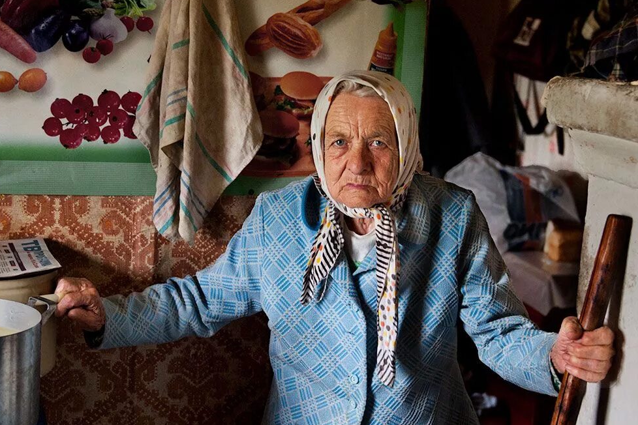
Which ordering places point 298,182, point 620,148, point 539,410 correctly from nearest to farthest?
point 620,148 < point 298,182 < point 539,410

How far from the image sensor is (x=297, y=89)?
2026mm

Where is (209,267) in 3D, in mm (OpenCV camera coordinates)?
(-218, 109, 1893)

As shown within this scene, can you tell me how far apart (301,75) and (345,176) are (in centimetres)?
42

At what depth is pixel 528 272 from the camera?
3.28 m

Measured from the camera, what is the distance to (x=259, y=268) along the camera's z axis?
182 cm

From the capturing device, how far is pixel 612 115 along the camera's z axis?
4.97 feet

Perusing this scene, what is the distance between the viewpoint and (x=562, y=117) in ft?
5.48

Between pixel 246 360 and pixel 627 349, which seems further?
pixel 246 360

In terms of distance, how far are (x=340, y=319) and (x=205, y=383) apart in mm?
498

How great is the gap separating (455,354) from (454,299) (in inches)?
5.2

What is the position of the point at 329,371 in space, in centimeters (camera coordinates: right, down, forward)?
(2, 29, 175)

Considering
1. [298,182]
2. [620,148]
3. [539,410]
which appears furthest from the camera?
[539,410]

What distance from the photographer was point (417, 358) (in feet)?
5.80

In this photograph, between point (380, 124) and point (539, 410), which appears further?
point (539, 410)

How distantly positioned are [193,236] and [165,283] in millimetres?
125

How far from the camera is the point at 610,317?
165 centimetres

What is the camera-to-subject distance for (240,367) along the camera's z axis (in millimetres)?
2113

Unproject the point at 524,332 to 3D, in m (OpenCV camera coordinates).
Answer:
(0.37, 0.22, 1.73)

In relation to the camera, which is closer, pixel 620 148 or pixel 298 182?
pixel 620 148

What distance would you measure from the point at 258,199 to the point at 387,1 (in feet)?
1.72

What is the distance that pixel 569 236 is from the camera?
10.9 ft

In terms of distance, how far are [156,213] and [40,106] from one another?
1.03 feet
